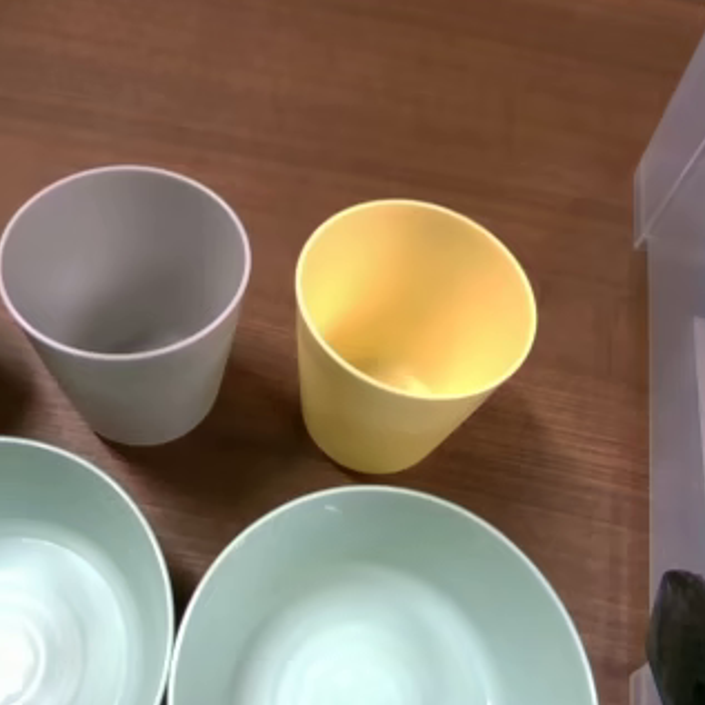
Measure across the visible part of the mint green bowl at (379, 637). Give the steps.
Physical size ≈ 11.3 cm
Edges: (185, 618), (568, 618)
Size in pixels = 568 - 185 = 383 px
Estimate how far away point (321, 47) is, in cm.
42.8
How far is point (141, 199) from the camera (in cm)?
24.8
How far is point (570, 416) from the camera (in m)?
0.306
